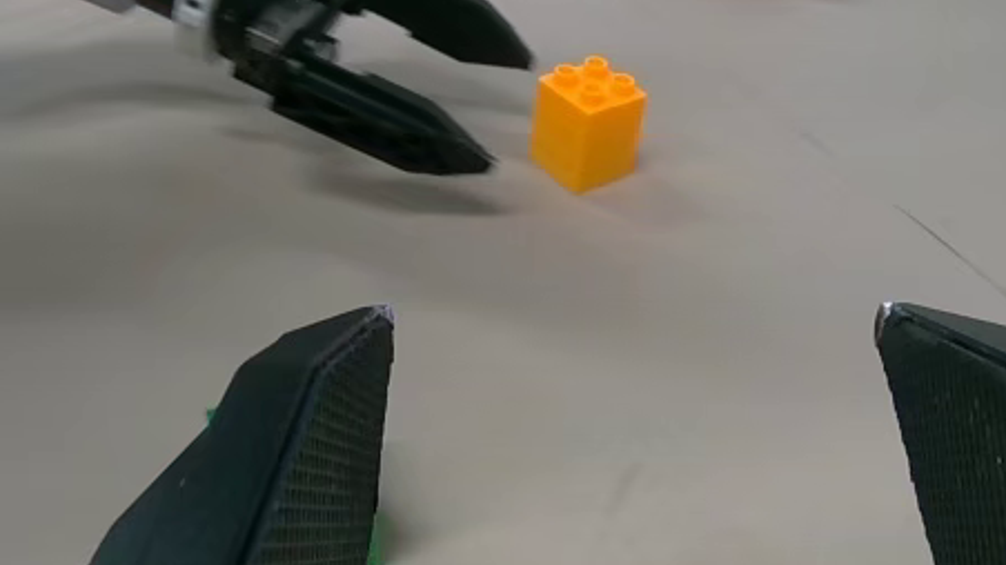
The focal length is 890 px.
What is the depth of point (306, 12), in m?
0.300
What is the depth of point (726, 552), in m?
0.230
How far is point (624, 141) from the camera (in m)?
0.356
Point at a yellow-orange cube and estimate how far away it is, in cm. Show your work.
Location: (590, 107)
Opposite edges: (577, 192), (597, 56)
Size in pixels = √((597 - 577)² + (192 - 56)²) = 137 px
Actual size ≈ 5.6 cm
Depth = focal length · actual size / size in pixels = 890 · 5.6 / 137 = 36.4 cm
